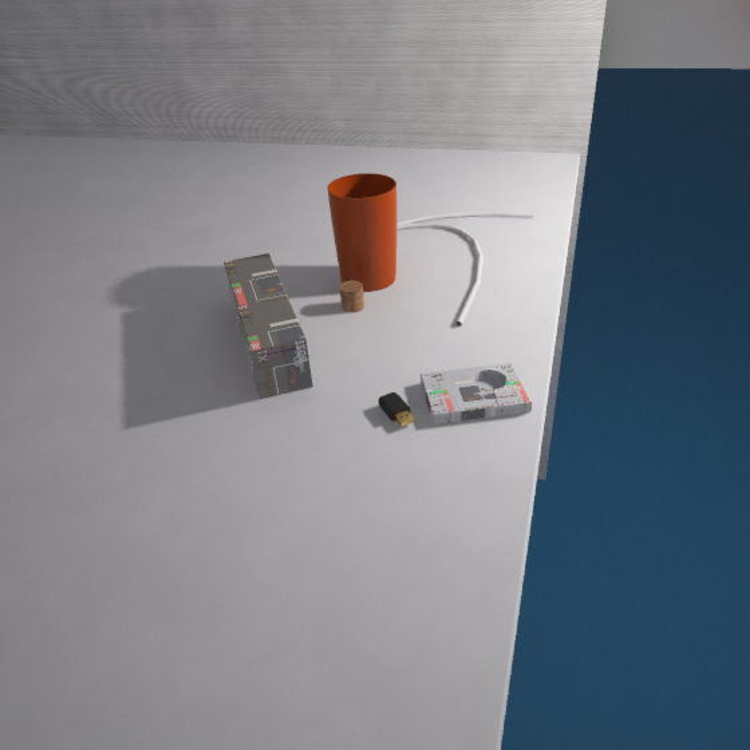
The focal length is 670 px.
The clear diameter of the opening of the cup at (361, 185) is 69 millimeters.
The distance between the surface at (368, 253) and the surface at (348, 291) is 49 millimeters.
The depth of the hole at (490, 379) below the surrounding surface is 9 millimeters.
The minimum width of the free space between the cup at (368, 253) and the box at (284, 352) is 72 millimeters.
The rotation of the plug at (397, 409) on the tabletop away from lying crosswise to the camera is 64°.
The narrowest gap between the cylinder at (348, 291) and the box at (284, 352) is 60 millimeters.
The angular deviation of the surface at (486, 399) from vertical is 89°.
